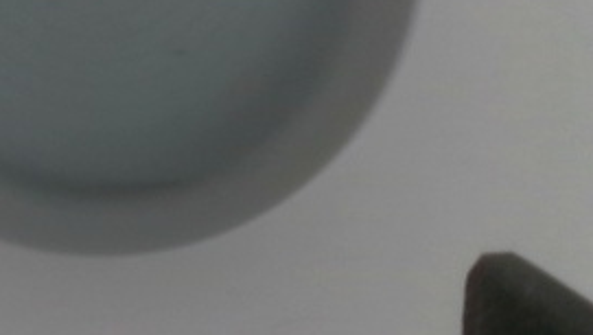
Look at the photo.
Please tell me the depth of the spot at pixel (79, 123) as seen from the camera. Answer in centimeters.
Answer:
29.2
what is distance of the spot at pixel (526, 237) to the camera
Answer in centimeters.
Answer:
31.4
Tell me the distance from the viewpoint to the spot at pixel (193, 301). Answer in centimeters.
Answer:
30.3
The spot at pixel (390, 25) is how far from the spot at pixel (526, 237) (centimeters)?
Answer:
7.6
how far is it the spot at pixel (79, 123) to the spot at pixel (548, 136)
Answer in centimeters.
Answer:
14.0
